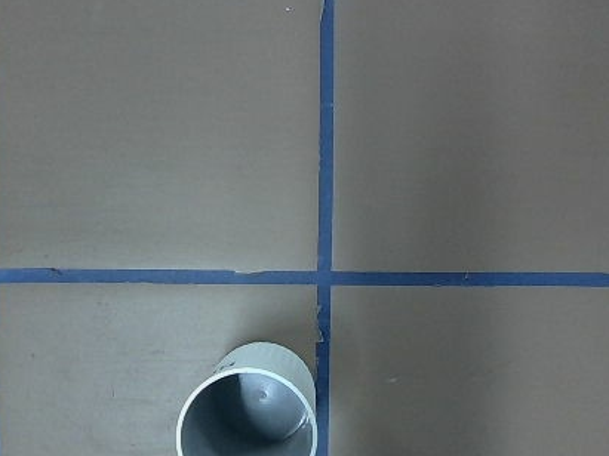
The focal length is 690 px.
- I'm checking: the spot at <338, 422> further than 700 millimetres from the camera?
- nope
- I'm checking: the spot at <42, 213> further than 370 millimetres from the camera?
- yep
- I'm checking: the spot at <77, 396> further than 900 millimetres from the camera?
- nope
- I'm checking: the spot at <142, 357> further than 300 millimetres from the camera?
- yep
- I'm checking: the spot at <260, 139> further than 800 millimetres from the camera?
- nope
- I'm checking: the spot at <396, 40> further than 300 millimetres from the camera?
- yep
